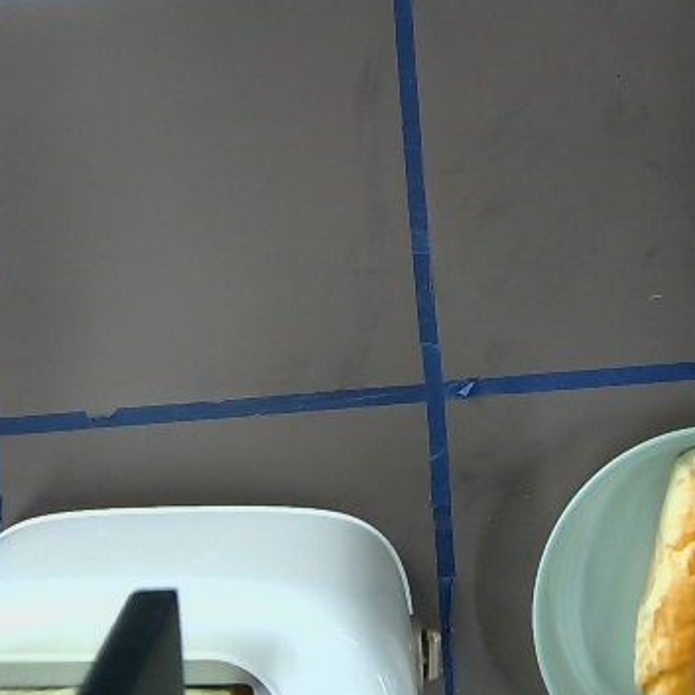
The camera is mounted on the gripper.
The approach depth from the fingertips to the green plate at x=579, y=634 is about 32 cm.
Getting the TCP in line with the green plate at x=579, y=634 takes 10 cm right and 17 cm down.
